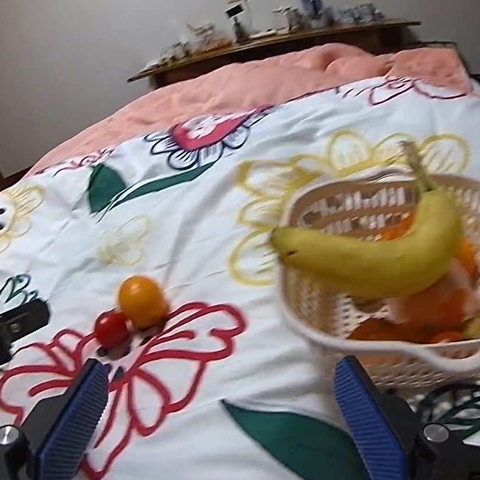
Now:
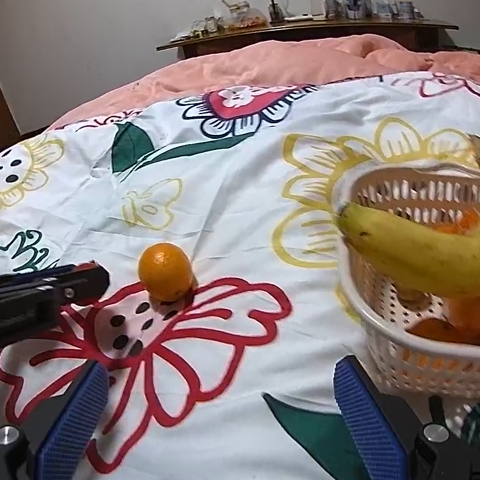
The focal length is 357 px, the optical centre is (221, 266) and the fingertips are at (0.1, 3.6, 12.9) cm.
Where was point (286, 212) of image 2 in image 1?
[241, 237]
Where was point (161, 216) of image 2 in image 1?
[133, 252]
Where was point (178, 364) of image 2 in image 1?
[153, 382]
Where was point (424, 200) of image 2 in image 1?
[375, 207]
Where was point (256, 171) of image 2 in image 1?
[214, 201]
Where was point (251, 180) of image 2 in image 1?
[210, 210]
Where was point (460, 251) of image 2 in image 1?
[383, 256]
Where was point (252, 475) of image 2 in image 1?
[215, 469]
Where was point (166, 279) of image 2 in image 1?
[141, 308]
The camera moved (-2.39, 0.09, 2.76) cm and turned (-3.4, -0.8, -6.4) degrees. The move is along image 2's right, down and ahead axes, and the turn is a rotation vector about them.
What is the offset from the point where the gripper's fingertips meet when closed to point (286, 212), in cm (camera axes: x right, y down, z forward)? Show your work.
Match in image 1: (241, 237)
Lens distortion: small
Corrected for the turn = (241, 237) rotated by (3.4, 0.8, 6.4) degrees = (250, 218)
Parallax in x = 250 - 286 = -36 px
Pixels from centre = 250 - 221 = 29 px
Depth = (focal length * move right - pixels from centre * move ahead) / parallax = (357 * (-2.39) - 29 * 2.76) / (-36) = (-853.23 - 80.04) / (-36) = -933.27 / (-36) = 25.9 cm
Right of the camera = (x - centre x) * depth / focal length = (286 - 221) * 25.9 / 357 = 4.7 cm
Down from the camera = (y - centre y) * depth / focal length = (212 - 266) * 25.9 / 357 = -3.9 cm
From the fingertips = (right, down, depth) - fingertips = (4.7, -3.9, 25.9) - (0.1, 3.6, 12.9) = (4.6, -7.5, 13.0) cm
Between the fingers? no
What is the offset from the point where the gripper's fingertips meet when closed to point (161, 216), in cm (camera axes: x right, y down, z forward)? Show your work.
Match in image 1: (133, 252)
Lens distortion: small
Corrected for the turn = (133, 252) rotated by (3.4, 0.8, 6.4) degrees = (141, 221)
Parallax in x = 141 - 161 = -20 px
Pixels from centre = 141 - 221 = -80 px
Depth = (focal length * move right - pixels from centre * move ahead) / parallax = (357 * (-2.39) - (-80) * 2.76) / (-20) = (-853.23 - (-220.8)) / (-20) = -632.43 / (-20) = 31.6 cm
Right of the camera ≈ -5.5 cm
Down from the camera ≈ -4.5 cm
From the fingertips = (right, down, depth) - fingertips = (-5.5, -4.5, 31.6) - (0.1, 3.6, 12.9) = (-5.6, -8.1, 18.7) cm
Between the fingers? no
